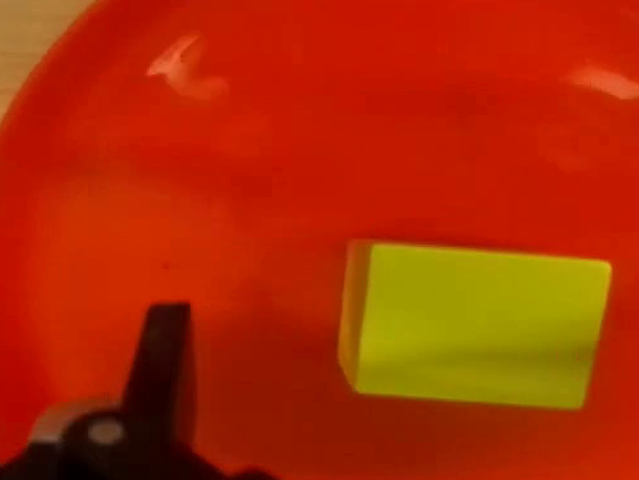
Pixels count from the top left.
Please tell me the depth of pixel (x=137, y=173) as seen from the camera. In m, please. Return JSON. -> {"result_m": 0.201}
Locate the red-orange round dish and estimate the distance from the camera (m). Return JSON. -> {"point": [422, 62], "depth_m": 0.192}
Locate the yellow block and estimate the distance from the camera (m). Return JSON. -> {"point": [477, 328], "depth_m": 0.201}
